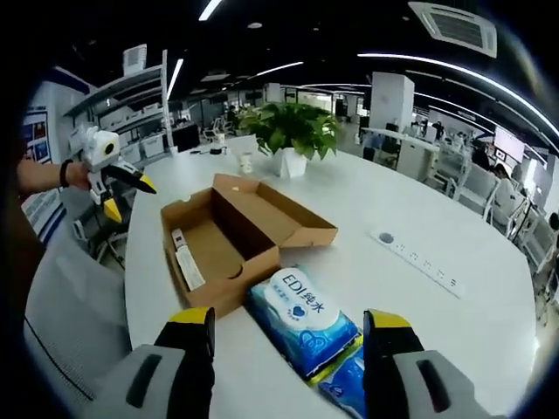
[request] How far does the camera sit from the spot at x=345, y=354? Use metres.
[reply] approximately 0.203 metres
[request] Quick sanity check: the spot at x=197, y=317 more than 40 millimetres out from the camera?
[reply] yes
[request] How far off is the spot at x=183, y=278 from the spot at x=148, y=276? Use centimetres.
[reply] approximately 15.4 centimetres
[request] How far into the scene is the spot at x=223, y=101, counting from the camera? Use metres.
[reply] approximately 5.001 metres
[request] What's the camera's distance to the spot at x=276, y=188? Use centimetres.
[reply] approximately 63.8 centimetres
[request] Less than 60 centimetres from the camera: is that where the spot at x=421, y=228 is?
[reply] yes
